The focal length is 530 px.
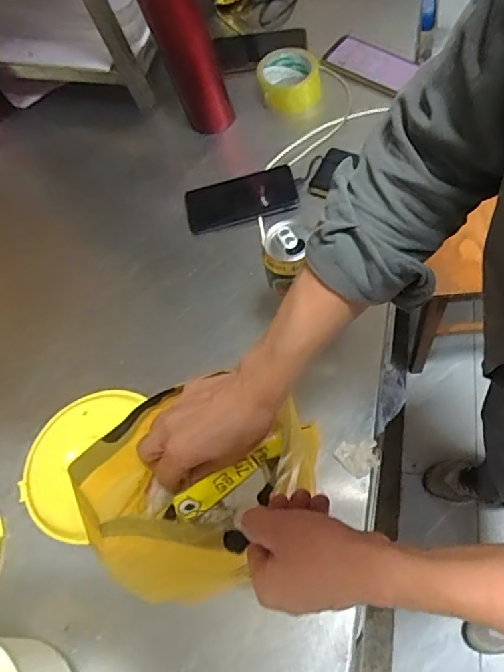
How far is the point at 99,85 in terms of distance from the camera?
0.919m

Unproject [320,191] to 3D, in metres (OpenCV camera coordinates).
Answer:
(0.113, -0.214, 0.774)

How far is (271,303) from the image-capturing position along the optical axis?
0.705m

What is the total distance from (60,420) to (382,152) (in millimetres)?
512

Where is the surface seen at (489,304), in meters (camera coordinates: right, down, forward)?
(0.191, -0.026, 0.388)

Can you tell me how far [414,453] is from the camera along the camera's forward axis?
1.308 metres

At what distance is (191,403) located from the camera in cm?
47.2

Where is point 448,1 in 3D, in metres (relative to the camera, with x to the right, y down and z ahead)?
(0.470, -0.781, 1.155)

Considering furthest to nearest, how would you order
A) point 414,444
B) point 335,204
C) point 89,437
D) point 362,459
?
point 414,444, point 89,437, point 362,459, point 335,204

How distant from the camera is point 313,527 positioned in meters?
0.370

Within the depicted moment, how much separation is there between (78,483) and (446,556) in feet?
1.105

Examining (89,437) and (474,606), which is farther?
(89,437)

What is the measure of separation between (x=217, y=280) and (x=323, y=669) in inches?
19.15

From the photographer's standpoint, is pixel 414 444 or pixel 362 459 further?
pixel 414 444

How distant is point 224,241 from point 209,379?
35.1cm

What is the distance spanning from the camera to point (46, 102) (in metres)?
0.960

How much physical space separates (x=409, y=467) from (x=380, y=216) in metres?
1.058

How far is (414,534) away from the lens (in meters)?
1.208

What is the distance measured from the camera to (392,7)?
3.500ft

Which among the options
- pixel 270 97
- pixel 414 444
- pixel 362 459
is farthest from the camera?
pixel 414 444

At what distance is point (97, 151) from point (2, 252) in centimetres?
22.2

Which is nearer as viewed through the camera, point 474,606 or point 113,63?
point 474,606

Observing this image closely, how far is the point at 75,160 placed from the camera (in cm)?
95.4
